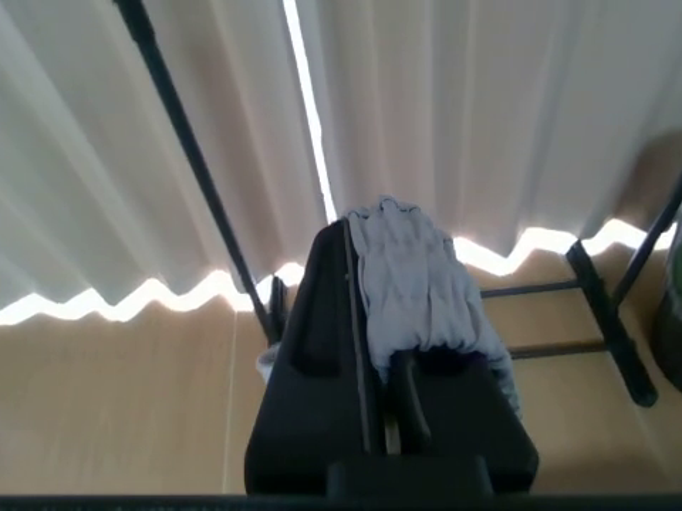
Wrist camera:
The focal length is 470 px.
[request] Is point (x=178, y=200) out past 18 inches from the camera?
[reply] yes
[request] From the camera, how far is point (x=88, y=190)?
[reply] 38.5 inches
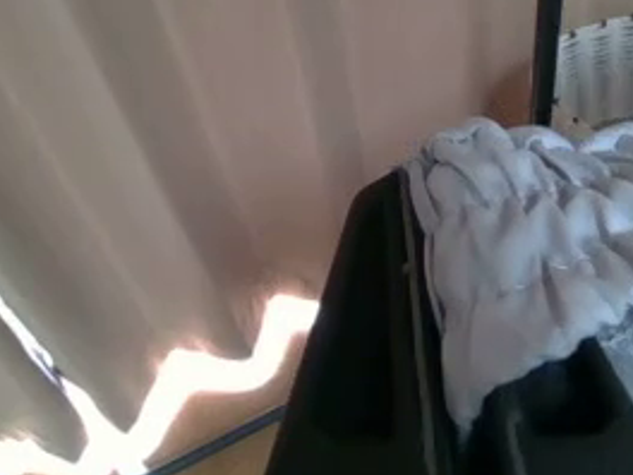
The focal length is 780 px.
[request] Is point (x=228, y=250) out past 18 inches from the camera?
[reply] yes
[request] From the camera, how far is point (x=157, y=449)?
[reply] 43.7 inches
